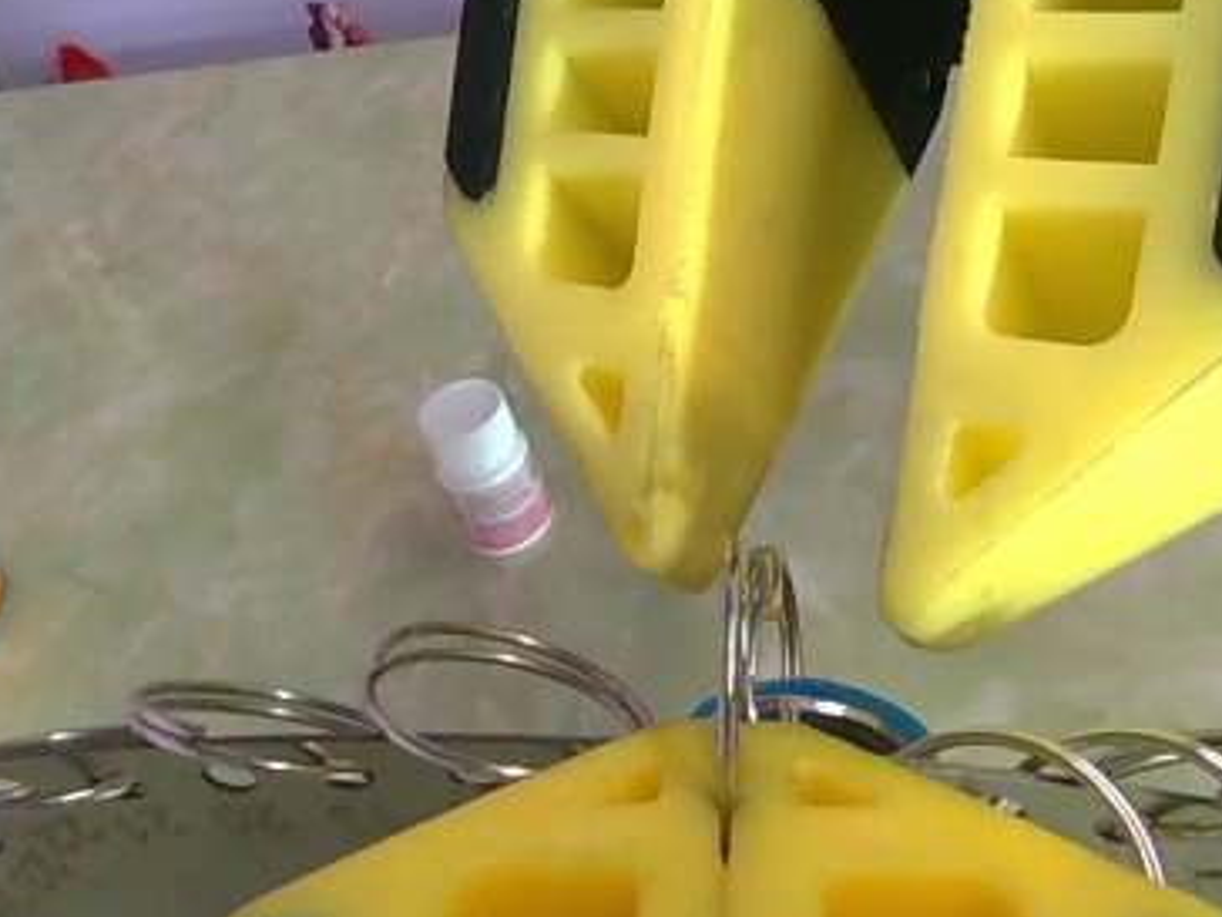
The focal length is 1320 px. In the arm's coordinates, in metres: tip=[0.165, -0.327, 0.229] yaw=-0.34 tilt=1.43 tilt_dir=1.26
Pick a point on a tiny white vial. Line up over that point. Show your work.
Tiny white vial: pixel (485, 468)
Spot straight below the gripper: below the image
Offset right in the image ≈ -0.110 m
Offset up in the image ≈ 0.215 m
Image right, in the arm's axes = (cos(yaw), sin(yaw)) = (cos(-0.34), sin(-0.34)) = (0.943, -0.333)
Image up, in the arm's axes = (-sin(yaw), cos(yaw)) = (0.333, 0.943)
Move = offset right × image right + offset up × image up = -0.110 × (0.943, -0.333) + 0.215 × (0.333, 0.943) = (-0.032, 0.239) m
Target = tip + move = (0.165, -0.327) + (-0.032, 0.239) = (0.133, -0.088) m
Distance to move = √((-0.032)² + 0.239²) = 0.241 m
Already lined up (within 0.02 m)? 0.241 ≥ 0.02, so no
